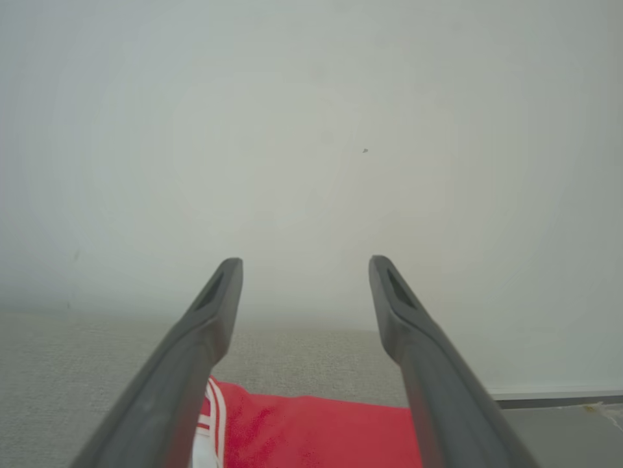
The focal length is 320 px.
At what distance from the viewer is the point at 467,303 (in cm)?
53.3

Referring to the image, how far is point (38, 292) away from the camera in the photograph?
1.461 feet

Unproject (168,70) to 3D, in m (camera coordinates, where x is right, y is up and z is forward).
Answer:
(-0.160, 0.183, 0.369)

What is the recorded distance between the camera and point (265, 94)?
388 mm

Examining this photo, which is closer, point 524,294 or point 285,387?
point 285,387

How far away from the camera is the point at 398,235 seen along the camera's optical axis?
47.4 cm

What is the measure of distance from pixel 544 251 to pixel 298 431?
49.7 centimetres

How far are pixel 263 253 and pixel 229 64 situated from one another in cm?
23.8

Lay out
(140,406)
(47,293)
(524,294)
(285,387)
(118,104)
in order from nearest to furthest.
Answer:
(140,406)
(285,387)
(118,104)
(47,293)
(524,294)

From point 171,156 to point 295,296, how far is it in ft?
0.85

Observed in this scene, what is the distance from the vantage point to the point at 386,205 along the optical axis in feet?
1.49

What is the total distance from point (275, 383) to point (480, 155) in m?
0.40

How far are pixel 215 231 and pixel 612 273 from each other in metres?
0.69

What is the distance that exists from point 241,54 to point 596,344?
838mm

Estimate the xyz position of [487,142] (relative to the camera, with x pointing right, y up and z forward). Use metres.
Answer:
(0.240, 0.125, 0.434)

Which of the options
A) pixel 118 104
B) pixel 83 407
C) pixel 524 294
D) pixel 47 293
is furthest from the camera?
pixel 524 294

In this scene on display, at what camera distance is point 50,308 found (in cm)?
45.7

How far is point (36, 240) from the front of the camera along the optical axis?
41.9 cm

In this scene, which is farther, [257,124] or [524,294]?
[524,294]

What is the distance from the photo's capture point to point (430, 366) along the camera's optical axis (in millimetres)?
69

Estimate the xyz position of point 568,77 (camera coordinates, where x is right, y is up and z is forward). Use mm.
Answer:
(338, 205, 411)

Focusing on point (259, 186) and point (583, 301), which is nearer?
point (259, 186)

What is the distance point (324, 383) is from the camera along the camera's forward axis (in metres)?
0.32
